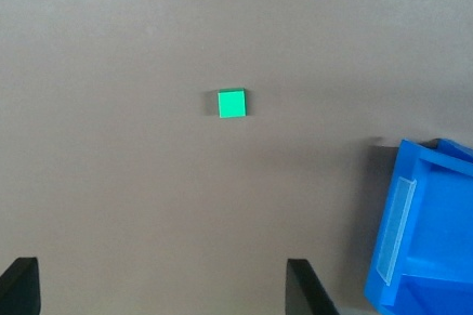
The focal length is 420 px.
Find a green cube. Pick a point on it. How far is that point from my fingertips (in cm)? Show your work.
Where the fingertips would meet: at (163, 286), depth ≈ 16.4 cm
Green cube: at (231, 99), depth ≈ 57.9 cm
Forward = object depth − fingertip depth = 57.9 − 16.4 = 41.5 cm
Right of the fingertips ≈ 6.8 cm
Down from the fingertips ≈ -10.2 cm
Distance = √(forward² + right² + down²) = √(41.5² + 6.8² + (-10.2)²) = 43.3 cm
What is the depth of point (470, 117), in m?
0.588
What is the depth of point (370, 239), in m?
0.637
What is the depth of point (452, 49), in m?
0.571
